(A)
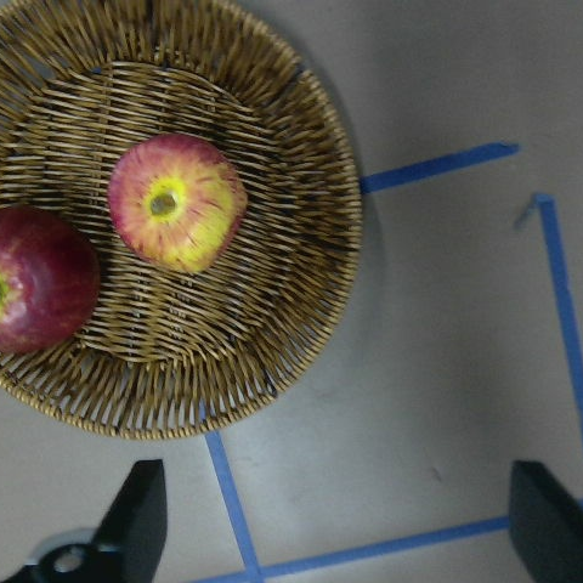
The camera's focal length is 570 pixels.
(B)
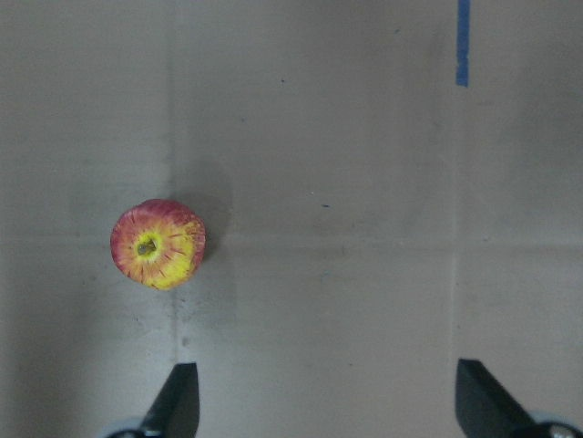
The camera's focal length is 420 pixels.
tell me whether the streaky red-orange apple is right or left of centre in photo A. left
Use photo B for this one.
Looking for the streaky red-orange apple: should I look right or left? left
